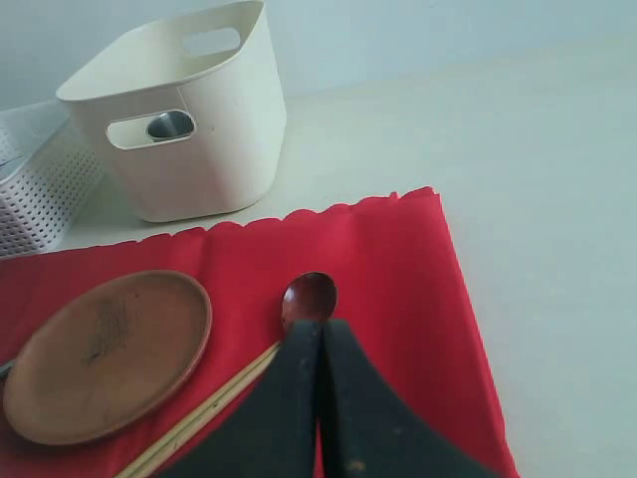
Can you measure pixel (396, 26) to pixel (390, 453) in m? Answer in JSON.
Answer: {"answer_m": 0.64}
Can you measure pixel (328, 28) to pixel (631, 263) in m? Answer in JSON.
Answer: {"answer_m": 0.46}
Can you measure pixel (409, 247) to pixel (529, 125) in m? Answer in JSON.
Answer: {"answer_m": 0.22}
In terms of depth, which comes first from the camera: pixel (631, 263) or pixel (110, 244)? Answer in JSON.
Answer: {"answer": "pixel (631, 263)"}
